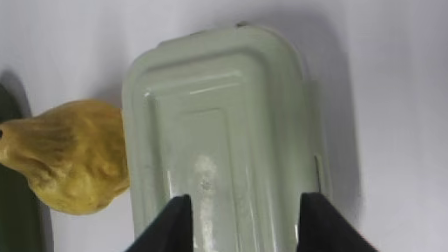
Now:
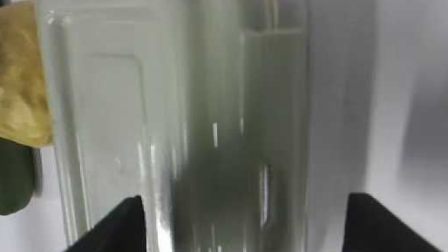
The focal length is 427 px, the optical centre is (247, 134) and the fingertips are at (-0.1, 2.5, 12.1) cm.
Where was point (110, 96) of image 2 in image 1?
[200, 136]
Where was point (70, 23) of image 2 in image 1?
[160, 96]
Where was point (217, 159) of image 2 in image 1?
[288, 159]
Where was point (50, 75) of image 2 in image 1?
[144, 133]
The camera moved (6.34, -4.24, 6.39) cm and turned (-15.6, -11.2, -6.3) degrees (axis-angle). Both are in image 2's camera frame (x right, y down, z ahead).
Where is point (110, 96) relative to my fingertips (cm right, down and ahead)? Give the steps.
Match in image 1: (200, 136)
Lens distortion: small
With the camera's turn undone = (200, 136) rotated by (15.6, 11.2, 6.3) degrees = (291, 16)
Shift in x = 291 - 110 = 181 px
Pixels from centre = 291 - 247 = 44 px
Depth = (focal length * move right - pixels from centre * move ahead) / shift = (427 * 6.34 - 44 * 6.39) / 181 = (2707.18 - 281.16) / 181 = 2426.02 / 181 = 13.4 cm
Right of the camera = (x - centre x) * depth / focal length = (110 - 247) * 13.4 / 427 = -4.3 cm
Down from the camera = (y - centre y) * depth / focal length = (96 - 134) * 13.4 / 427 = -1.2 cm
Offset = (right, down, depth) - fingertips = (-4.3, -1.2, 13.4) - (-0.1, 2.5, 12.1) = (-4.2, -3.7, 1.3) cm
Between the fingers? no
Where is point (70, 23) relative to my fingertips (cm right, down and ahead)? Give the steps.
Match in image 1: (160, 96)
Lens distortion: small
With the camera's turn undone = (160, 96) rotated by (15.6, 11.2, 6.3) degrees = (254, -31)
Shift in x = 254 - 70 = 184 px
Pixels from centre = 254 - 247 = 7 px
Depth = (focal length * move right - pixels from centre * move ahead) / shift = (427 * 6.34 - 7 * 6.39) / 184 = (2707.18 - 44.73) / 184 = 2662.45 / 184 = 14.5 cm
Right of the camera = (x - centre x) * depth / focal length = (70 - 247) * 14.5 / 427 = -6.0 cm
Down from the camera = (y - centre y) * depth / focal length = (23 - 134) * 14.5 / 427 = -3.8 cm
Offset = (right, down, depth) - fingertips = (-6.0, -3.8, 14.5) - (-0.1, 2.5, 12.1) = (-5.9, -6.3, 2.4) cm
Between the fingers? no
